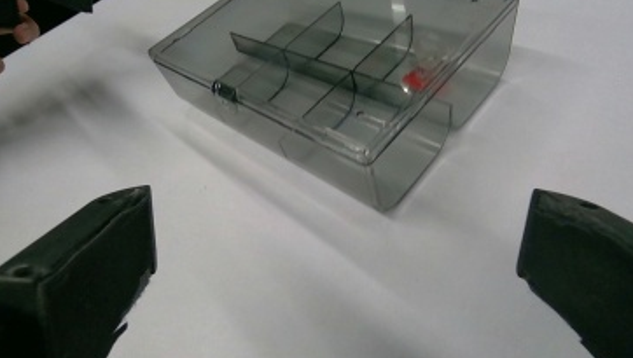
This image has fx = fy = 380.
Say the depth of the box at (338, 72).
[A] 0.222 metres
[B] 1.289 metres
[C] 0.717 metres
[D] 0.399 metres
[A]
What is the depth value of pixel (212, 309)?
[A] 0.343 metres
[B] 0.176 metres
[B]
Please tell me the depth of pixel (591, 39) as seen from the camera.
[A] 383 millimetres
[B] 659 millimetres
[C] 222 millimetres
[C]
